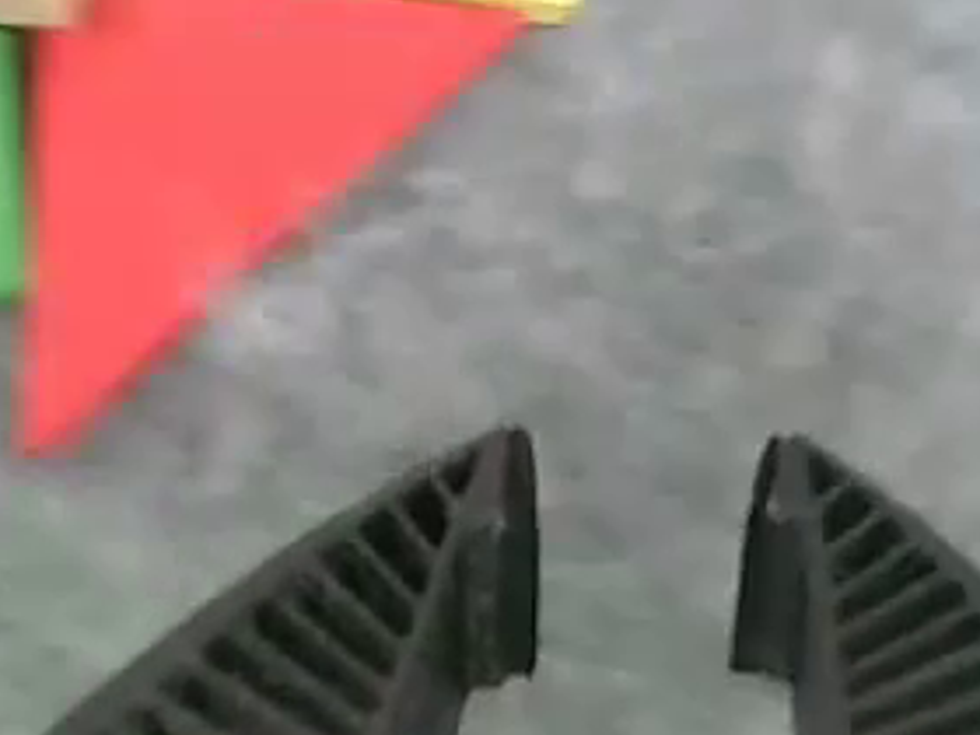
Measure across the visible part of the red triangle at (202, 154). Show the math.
Actual size: about 4.0 cm
Opposite edges: (85, 25), (282, 243)
Size in pixels = sqrt((282 - 85)^2 + (243 - 25)^2) = 294 px
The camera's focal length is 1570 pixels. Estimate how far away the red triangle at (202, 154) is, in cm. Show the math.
Distance from the camera = focal length * actual size / size in pixels = 1570 * 4.0 / 294 = 21.4 cm
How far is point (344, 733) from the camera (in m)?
0.094
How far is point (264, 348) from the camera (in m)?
0.215
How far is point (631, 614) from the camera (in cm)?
22.6
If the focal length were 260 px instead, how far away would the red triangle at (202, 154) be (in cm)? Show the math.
Distance from the camera = focal length * actual size / size in pixels = 260 * 4.0 / 294 = 3.5 cm
